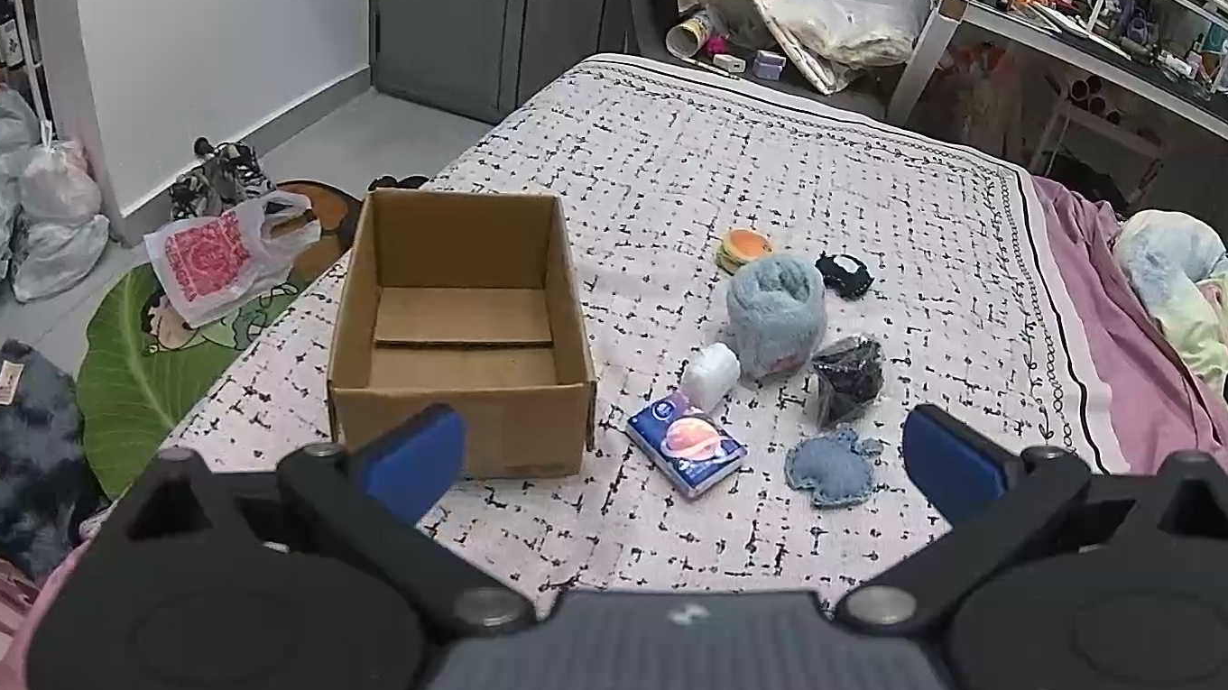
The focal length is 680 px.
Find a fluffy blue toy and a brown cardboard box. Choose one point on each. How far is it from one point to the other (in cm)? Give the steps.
Fluffy blue toy: at (777, 293), depth: about 52.2 cm
Brown cardboard box: at (461, 305), depth: about 53.6 cm
Offset in the image plane: about 25.7 cm
Depth offset = 53.6 - 52.2 = 1.4 cm
Total distance = sqrt(offset in the image plane^2 + depth offset^2) = sqrt(25.7^2 + 1.4^2) = 25.7 cm
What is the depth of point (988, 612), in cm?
5.4
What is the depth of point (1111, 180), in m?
1.25
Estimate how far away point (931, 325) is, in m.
0.58
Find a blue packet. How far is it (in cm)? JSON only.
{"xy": [672, 431], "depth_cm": 45.8}
